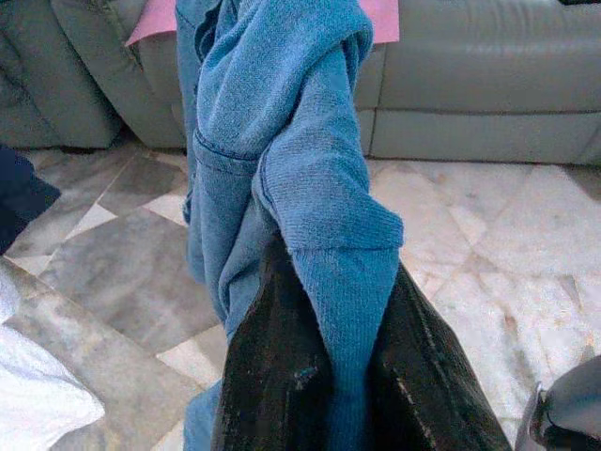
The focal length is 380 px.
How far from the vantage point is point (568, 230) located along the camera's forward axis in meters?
0.96

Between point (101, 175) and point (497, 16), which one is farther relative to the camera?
point (101, 175)

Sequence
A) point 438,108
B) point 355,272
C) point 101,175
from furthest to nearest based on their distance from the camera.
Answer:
point 101,175 > point 438,108 > point 355,272

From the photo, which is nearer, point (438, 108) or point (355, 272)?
point (355, 272)

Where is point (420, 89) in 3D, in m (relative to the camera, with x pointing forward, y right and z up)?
(0.870, 0.271, 0.314)

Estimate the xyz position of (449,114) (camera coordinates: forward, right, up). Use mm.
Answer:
(934, 363, 277)

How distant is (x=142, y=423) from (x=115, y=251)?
1.414 feet

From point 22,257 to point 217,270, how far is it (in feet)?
3.57

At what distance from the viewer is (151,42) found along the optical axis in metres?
0.81

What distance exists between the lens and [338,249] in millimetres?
61

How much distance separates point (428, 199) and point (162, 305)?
73.9 cm

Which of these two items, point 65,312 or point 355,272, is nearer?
point 355,272

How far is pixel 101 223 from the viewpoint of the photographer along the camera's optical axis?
101.7cm

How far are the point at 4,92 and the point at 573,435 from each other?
1.31 m

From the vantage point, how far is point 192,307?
86.2 cm

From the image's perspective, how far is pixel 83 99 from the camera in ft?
3.29

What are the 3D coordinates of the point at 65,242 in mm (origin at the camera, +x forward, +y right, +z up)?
(981, -622, -45)

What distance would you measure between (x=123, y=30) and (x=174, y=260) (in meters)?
0.54

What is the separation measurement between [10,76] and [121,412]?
86.1cm

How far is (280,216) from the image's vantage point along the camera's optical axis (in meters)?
0.07

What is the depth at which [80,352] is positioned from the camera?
0.81 meters

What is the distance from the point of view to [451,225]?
986 mm

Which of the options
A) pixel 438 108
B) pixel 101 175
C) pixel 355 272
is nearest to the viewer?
pixel 355 272
